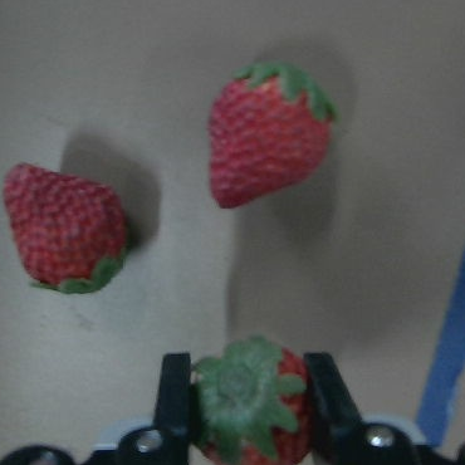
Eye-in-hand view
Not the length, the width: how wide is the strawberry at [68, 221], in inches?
1.2
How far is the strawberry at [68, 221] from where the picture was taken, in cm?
14.9
